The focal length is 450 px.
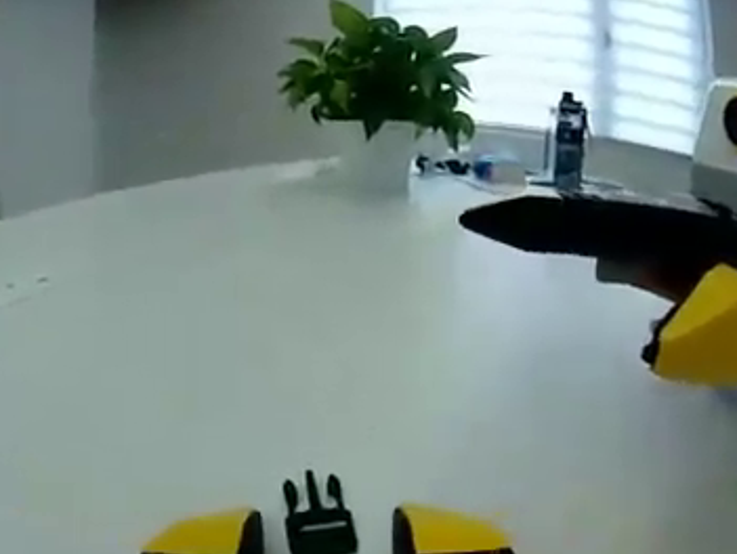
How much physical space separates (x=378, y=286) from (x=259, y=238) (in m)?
0.168

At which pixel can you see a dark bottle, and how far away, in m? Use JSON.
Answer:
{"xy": [565, 141], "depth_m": 1.005}

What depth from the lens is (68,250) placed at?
0.395 m

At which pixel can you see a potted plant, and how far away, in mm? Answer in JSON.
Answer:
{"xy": [383, 84], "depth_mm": 739}

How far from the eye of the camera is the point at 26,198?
1941 mm

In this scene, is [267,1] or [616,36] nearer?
[616,36]

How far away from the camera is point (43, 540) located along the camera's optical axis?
0.302 feet

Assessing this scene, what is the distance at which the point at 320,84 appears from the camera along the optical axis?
0.799 m

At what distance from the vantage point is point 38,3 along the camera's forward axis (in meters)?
1.670

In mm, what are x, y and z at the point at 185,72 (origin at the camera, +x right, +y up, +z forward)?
(-1199, 1427, 2639)

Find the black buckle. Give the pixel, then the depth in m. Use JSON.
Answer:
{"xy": [322, 517], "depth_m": 0.117}

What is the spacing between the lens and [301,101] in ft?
2.844

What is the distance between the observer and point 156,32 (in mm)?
2638

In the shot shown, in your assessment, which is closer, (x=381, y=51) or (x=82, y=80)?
(x=381, y=51)

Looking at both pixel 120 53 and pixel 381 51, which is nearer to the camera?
pixel 381 51

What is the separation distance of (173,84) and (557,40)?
2.447 metres

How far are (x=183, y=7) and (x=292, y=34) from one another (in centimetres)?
98.1

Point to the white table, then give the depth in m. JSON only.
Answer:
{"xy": [253, 326], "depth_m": 0.246}

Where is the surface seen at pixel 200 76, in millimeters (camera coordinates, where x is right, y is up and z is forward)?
(-1070, 1353, 2600)

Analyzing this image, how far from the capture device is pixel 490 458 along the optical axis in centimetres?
15.0

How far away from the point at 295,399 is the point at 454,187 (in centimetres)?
74.4
